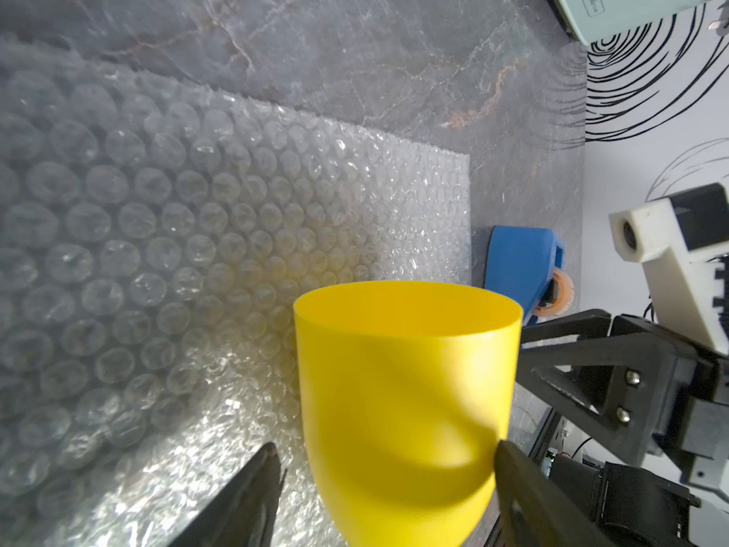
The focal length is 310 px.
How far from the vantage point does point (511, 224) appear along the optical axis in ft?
0.96

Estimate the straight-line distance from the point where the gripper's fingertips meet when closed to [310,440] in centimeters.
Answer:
2.4

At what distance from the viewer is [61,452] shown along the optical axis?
0.09m

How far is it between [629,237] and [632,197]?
1.433 ft

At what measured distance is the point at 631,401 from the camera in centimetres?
15.8

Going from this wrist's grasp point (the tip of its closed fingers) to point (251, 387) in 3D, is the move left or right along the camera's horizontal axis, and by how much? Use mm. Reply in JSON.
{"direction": "left", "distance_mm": 50}

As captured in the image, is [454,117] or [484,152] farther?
[484,152]

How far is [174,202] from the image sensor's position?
100 mm

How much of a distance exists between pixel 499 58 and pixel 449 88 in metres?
0.09

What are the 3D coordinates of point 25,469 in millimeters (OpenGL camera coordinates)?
(-85, -46, -83)

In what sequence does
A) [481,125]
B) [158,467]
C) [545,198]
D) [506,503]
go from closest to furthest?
[506,503] → [158,467] → [481,125] → [545,198]

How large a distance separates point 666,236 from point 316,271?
0.659ft

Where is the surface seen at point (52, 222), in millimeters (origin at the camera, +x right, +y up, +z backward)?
(-78, 12, -82)

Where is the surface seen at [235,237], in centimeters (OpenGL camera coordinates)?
(-4.6, 1.2, -11.2)

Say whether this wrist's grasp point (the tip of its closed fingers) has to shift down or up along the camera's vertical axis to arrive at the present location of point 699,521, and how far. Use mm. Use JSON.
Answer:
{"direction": "down", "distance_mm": 196}

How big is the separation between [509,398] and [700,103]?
0.62 m

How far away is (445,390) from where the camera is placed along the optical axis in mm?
76

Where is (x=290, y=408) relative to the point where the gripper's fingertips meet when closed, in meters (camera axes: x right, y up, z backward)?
(-0.039, -0.004, -0.041)

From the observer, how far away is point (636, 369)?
15.6 cm

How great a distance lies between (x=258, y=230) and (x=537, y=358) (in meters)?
0.17

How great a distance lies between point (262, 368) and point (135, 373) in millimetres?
40

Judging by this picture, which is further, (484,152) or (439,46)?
(484,152)

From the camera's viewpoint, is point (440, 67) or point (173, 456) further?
point (440, 67)

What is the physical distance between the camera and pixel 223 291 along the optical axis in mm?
112

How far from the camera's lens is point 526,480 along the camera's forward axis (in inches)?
2.80

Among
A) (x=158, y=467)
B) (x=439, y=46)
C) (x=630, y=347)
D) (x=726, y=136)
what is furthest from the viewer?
(x=726, y=136)

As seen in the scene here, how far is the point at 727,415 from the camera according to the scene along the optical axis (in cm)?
14.1
